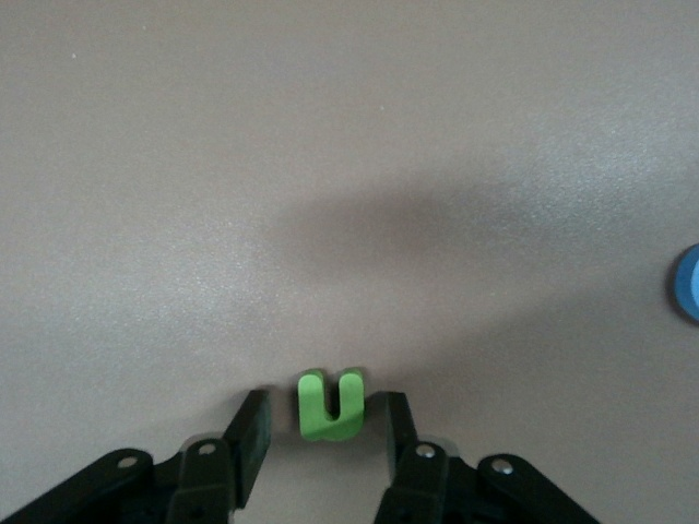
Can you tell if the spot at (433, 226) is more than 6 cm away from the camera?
yes

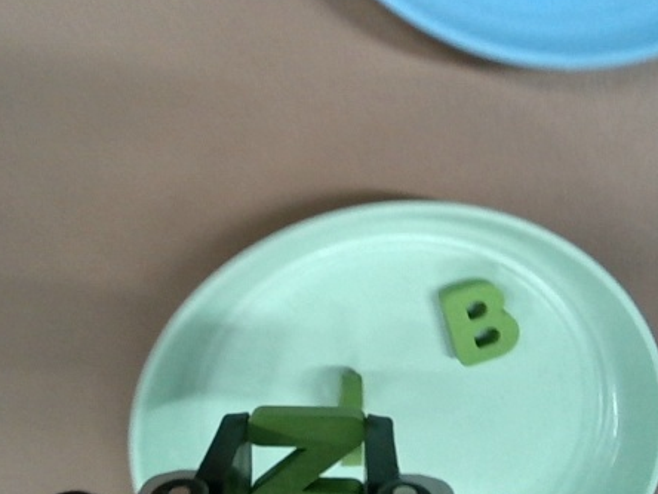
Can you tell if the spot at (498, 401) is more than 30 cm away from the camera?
no

